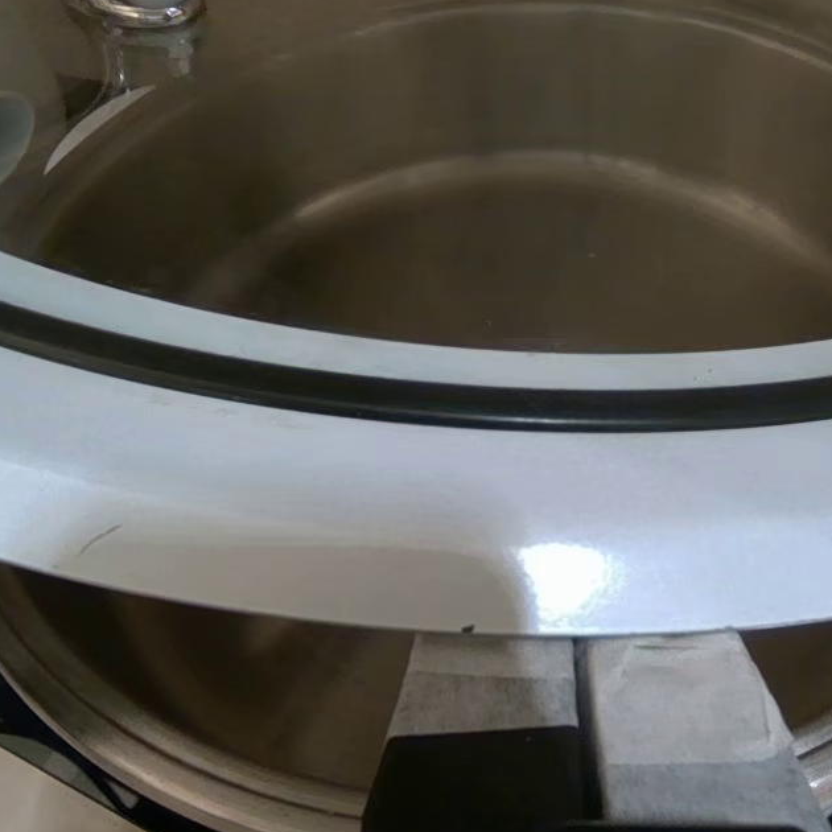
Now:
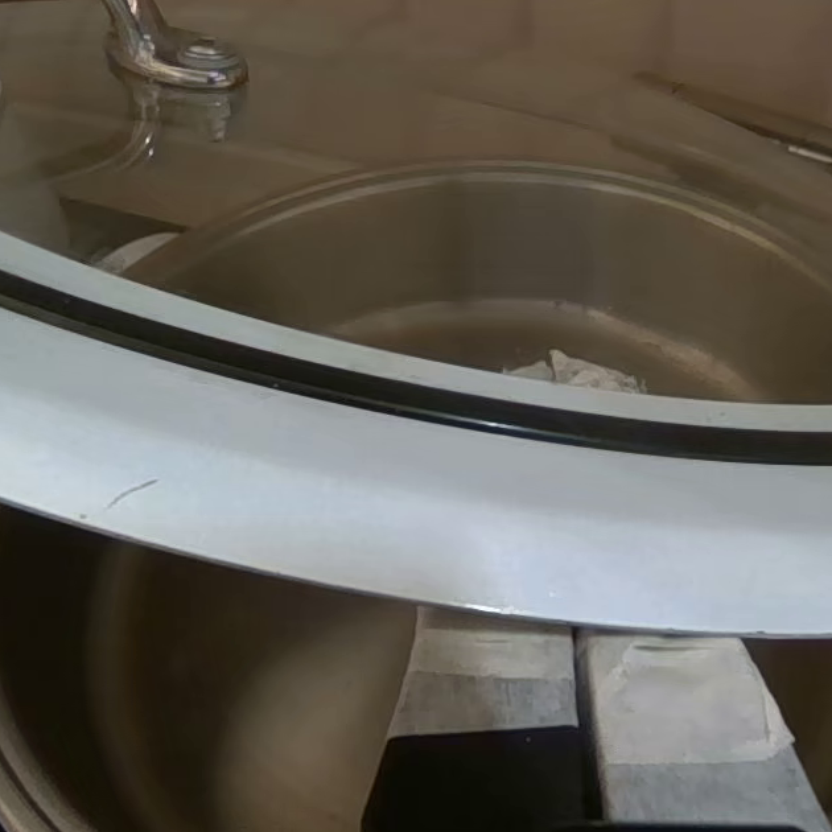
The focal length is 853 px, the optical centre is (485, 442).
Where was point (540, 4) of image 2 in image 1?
out of view
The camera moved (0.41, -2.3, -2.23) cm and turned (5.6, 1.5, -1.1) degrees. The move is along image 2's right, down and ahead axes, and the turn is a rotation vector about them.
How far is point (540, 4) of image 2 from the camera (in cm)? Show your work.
In image 1: out of view, so can't triangulate
Depth ≈ 43.9 cm
